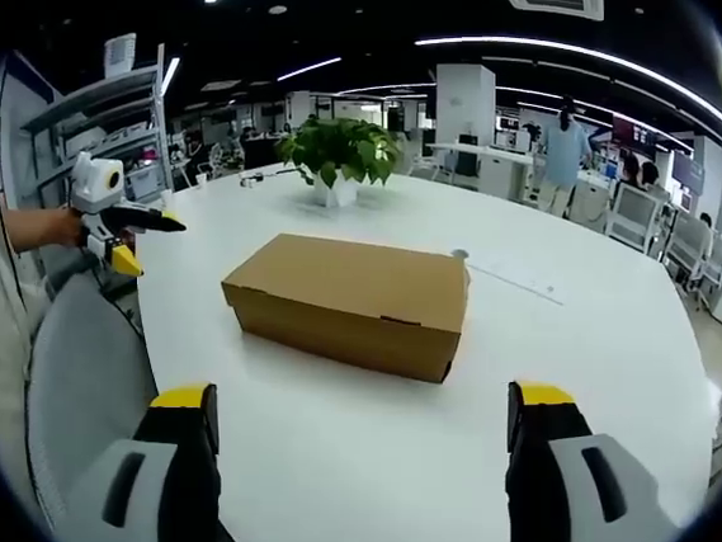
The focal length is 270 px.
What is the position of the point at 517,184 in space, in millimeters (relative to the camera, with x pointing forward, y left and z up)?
(2788, -1930, 1067)

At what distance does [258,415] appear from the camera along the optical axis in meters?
0.25

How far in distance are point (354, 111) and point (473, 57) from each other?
10.385 feet

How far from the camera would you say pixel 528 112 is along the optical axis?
15.393 feet

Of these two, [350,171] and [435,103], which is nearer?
[350,171]

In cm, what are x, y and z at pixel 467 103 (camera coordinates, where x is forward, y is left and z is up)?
(438.0, -217.5, 342.3)

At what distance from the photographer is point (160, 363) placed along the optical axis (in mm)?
298

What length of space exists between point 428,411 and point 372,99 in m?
6.88

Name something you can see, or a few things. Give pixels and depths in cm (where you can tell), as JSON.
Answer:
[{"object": "potted green plant", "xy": [335, 160], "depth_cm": 71.8}, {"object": "closed brown cardboard shoe box", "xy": [350, 302], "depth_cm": 28.0}, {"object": "grey chair", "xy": [81, 363]}, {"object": "round white table", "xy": [564, 350], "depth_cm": 30.1}]

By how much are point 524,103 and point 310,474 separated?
7327 millimetres

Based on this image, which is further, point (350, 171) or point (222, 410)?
point (350, 171)

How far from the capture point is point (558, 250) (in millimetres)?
567

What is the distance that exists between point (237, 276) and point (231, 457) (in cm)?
22.9

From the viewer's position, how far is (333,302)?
11.07 inches

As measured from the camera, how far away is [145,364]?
307 millimetres

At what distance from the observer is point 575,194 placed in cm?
202.6

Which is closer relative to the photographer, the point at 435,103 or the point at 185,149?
the point at 185,149

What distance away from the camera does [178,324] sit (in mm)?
375
